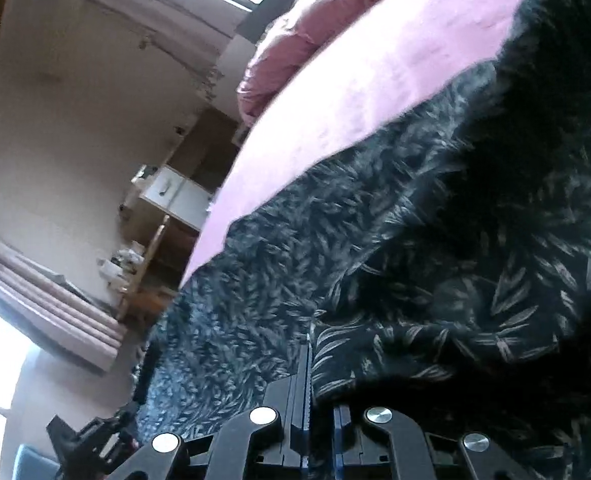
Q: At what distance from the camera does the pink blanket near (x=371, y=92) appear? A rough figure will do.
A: 30 cm
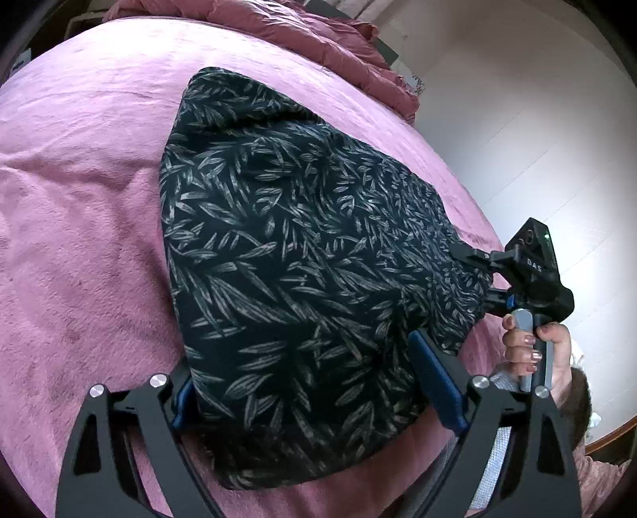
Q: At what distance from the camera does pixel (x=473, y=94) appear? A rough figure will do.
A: 152 cm
